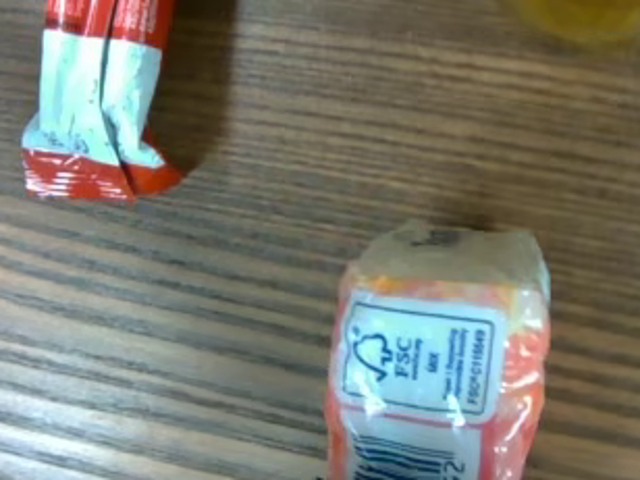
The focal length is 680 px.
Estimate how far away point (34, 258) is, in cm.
14.9
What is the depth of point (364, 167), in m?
0.134
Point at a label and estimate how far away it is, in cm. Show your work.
Pixel: (420, 356)
Endpoints: (340, 348), (501, 369)
Size in pixels = √((501 - 340)² + (369 - 348)²) = 162 px
Real size ≈ 1.8 cm
Depth = focal length × real size / size in pixels = 680 × 1.8 / 162 = 7.6 cm
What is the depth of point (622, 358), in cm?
13.2
